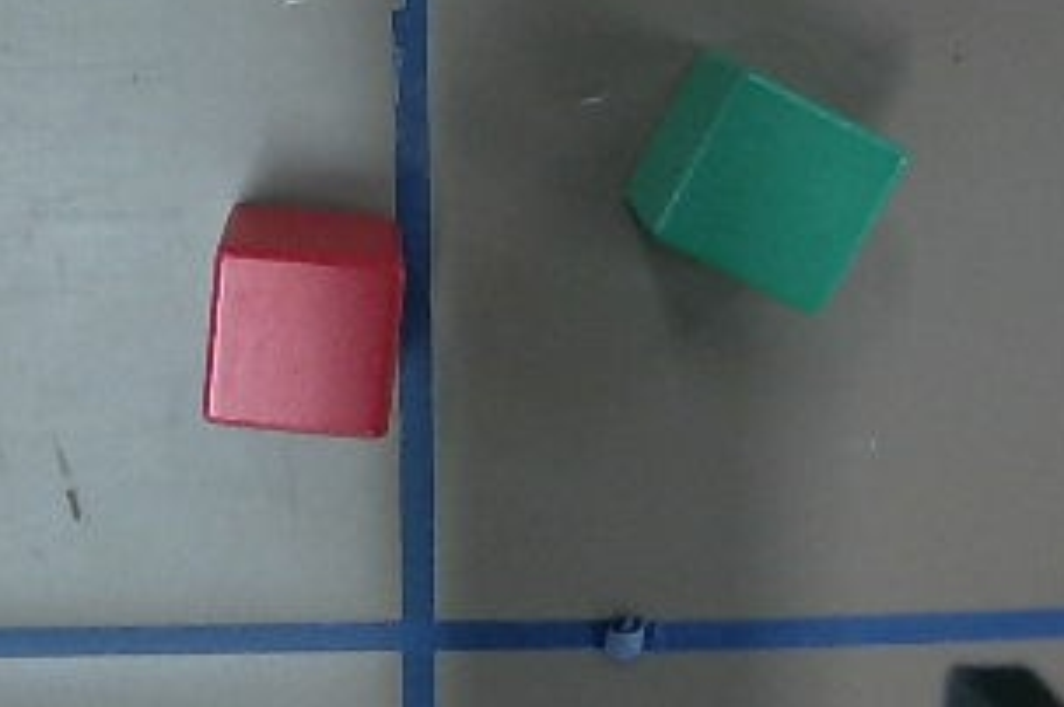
- is the red block at 306,316 thinner than 9.3 cm across
Return JSON.
- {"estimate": true}
- If I drew a straight line from the red block at 306,316 to the green block at 771,190, how long would it be? Give it in centimetres. Roughly is fine. Return JSON.
- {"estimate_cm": 12}
- What distance separates the green block at 771,190 from the camera? Give it in centimetres. Roughly is fine. Return JSON.
- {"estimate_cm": 41}
